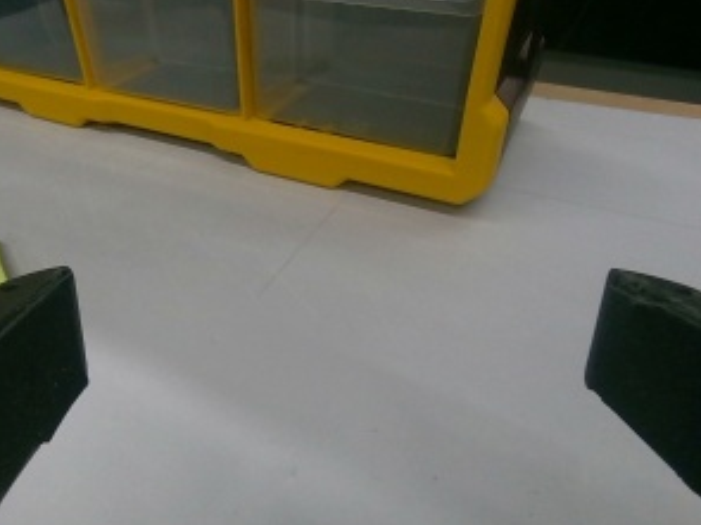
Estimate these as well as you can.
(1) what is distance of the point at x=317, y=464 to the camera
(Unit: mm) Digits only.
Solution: 153
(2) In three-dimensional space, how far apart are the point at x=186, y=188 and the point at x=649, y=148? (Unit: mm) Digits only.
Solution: 275
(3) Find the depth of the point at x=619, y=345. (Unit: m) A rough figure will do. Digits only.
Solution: 0.09
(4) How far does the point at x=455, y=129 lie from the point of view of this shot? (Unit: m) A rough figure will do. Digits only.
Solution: 0.25
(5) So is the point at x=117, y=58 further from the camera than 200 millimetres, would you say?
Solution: Yes
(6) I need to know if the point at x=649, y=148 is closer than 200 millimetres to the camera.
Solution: No
